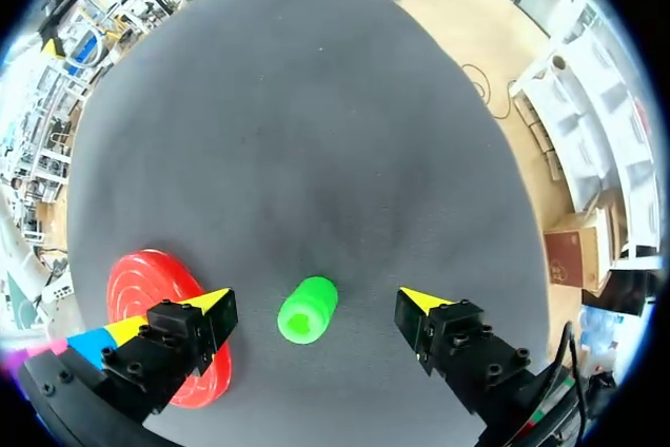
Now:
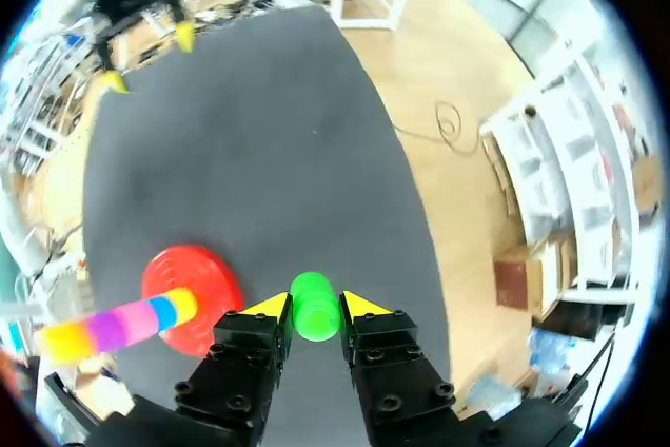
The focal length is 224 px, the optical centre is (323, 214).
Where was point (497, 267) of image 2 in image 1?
[548, 240]
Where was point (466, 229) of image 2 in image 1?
hidden
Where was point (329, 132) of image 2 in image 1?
[339, 46]
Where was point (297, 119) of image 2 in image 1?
[290, 41]
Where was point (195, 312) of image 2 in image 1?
hidden
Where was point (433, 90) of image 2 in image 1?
[453, 53]
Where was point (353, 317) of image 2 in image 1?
on the gripper
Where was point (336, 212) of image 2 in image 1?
[372, 158]
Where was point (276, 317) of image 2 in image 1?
on the gripper
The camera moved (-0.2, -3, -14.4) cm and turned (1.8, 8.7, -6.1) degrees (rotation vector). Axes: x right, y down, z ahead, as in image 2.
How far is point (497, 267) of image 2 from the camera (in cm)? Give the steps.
Same point in image 1: (548, 240)
Lens distortion: too large to triangulate
Estimated depth ~ 103.6 cm
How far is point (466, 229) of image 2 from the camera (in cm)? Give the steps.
Same point in image 1: hidden, so can't triangulate
Estimated depth ~ 109.5 cm
